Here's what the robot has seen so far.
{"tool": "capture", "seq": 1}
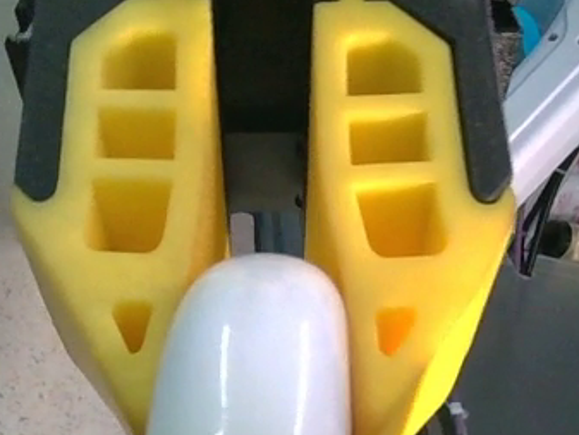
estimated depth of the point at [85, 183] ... 8.5 cm
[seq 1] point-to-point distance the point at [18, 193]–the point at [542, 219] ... 70.6 cm
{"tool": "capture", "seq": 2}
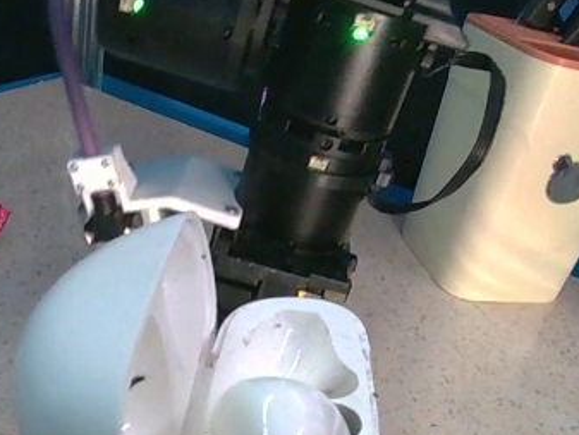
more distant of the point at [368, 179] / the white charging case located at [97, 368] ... the point at [368, 179]
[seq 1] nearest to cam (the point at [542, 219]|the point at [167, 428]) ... the point at [167, 428]
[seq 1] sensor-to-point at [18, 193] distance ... 8.5 cm
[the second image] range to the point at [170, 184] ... 30.3 cm
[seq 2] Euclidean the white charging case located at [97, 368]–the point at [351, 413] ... 2.9 cm
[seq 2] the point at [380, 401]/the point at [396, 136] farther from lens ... the point at [396, 136]
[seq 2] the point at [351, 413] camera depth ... 7.4 cm
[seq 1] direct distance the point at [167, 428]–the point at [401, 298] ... 3.2 cm
